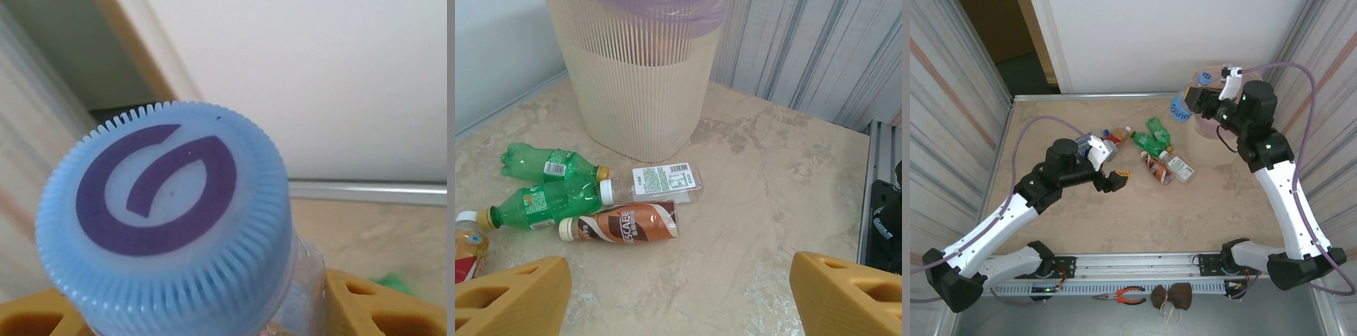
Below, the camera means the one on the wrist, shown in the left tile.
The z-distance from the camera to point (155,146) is 73 mm.
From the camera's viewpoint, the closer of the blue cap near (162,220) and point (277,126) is the blue cap near (162,220).
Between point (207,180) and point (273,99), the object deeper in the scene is point (273,99).
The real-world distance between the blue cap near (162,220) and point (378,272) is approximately 559 mm.
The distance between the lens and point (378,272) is 556 mm.
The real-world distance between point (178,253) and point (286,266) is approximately 20 mm.
